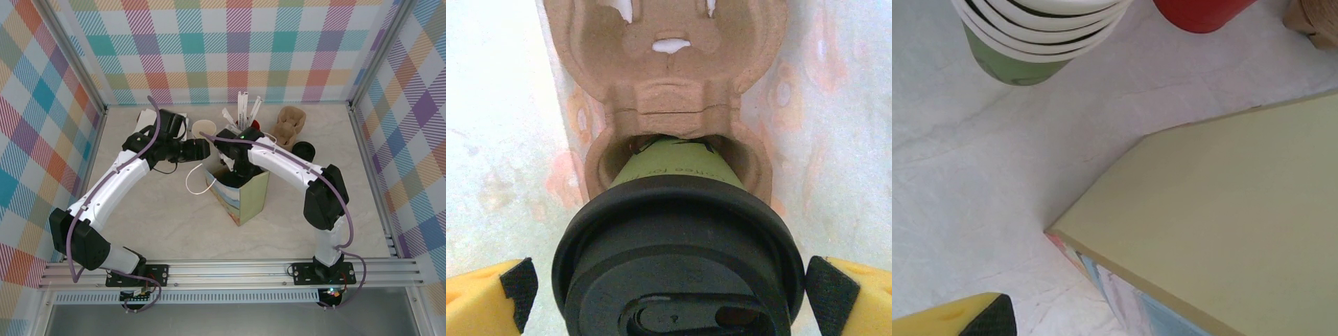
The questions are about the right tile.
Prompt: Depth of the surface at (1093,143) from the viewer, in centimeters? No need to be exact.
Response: I'd estimate 32 cm.

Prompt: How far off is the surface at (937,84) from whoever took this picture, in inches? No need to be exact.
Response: Depth: 11 in.

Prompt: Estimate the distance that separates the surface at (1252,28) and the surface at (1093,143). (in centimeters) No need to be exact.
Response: Around 20 cm.

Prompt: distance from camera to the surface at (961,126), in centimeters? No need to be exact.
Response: Somewhere near 29 cm.

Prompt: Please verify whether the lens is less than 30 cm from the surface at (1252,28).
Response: No.

